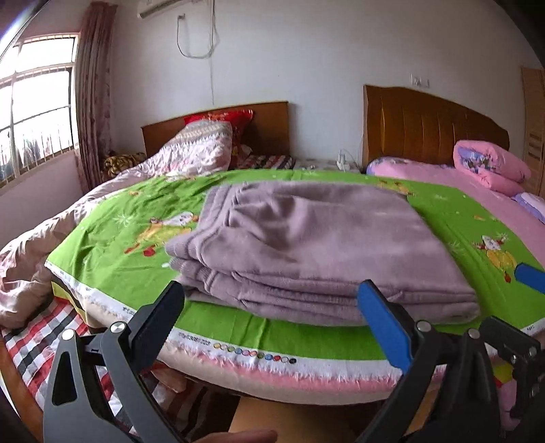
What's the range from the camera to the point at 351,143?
1.497 m
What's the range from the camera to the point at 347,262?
0.165 m
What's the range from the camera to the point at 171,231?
0.319 m
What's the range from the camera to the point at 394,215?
0.238 m
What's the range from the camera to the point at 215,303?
0.185 m
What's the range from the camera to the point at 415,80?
1.094 m
